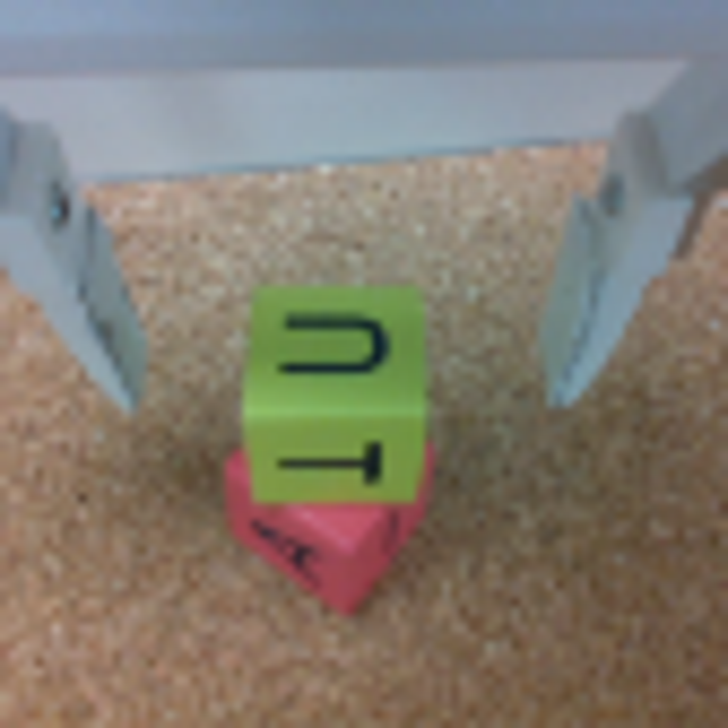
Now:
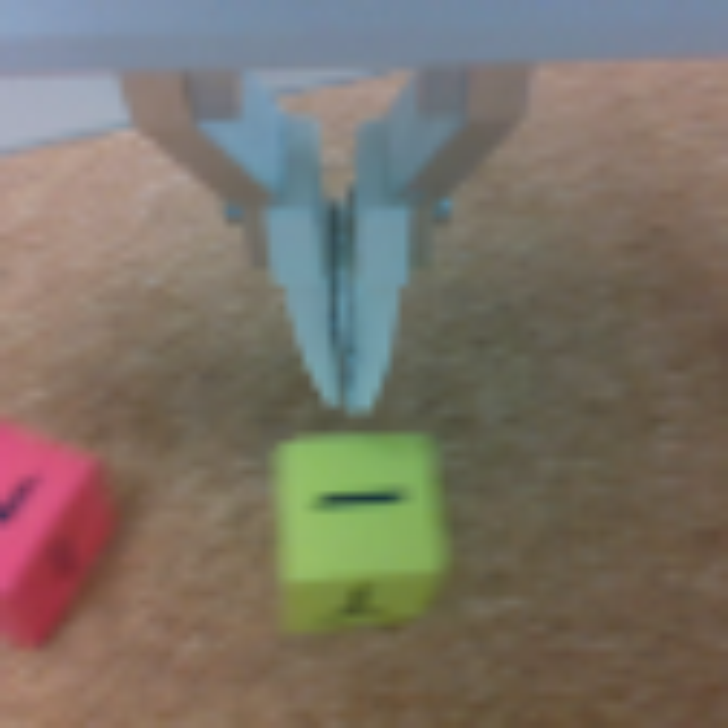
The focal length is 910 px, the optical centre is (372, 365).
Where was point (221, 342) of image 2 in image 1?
[536, 362]
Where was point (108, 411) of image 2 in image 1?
hidden
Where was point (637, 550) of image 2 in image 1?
out of view
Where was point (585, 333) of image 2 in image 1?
out of view
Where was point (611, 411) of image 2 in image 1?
out of view
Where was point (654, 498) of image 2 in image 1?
out of view
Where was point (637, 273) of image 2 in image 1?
out of view
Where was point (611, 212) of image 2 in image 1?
out of view
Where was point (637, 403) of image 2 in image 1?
out of view
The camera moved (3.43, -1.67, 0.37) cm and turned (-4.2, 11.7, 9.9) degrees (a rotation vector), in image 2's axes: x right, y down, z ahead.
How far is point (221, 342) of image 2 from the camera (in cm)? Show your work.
Same point in image 1: (536, 362)
Lens distortion: small
Without the rotation = (536, 362) rotated by (4.2, -11.7, -9.9) degrees = (341, 284)
Shift in x = 341 − 221 = 120 px
Pixels from centre = 341 − 372 = -31 px
Depth = (focal length × move right − pixels from centre × move ahead) ÷ shift = (910 × 3.43 − (-31) × 0.37) ÷ 120 = (3121.3 − (-11.47)) ÷ 120 = 3132.77 ÷ 120 = 26.1 cm
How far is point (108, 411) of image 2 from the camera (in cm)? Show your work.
Same point in image 1: hidden, so can't triangulate
Estimated depth ≈ 24.5 cm
